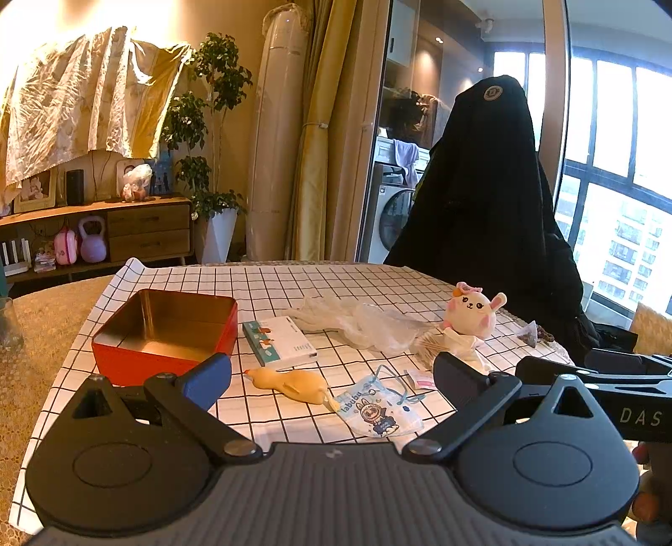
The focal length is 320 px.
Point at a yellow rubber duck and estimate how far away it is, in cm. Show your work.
Position in the image: (289, 381)
Endpoints: (289, 399), (297, 369)
Size in pixels = sqrt((297 - 289)**2 + (399 - 369)**2) = 31 px
Real size ~ 4.0 cm
Distance = focal length * real size / size in pixels = 320 * 4.0 / 31 = 41.3 cm
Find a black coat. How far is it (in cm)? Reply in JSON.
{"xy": [483, 210], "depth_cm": 86.1}
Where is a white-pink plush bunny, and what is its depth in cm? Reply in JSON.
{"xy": [470, 311], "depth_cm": 55.0}
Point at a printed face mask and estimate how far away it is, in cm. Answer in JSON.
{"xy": [375, 410], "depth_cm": 37.1}
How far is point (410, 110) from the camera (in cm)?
236.2
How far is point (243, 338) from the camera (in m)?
0.50
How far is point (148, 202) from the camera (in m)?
1.53
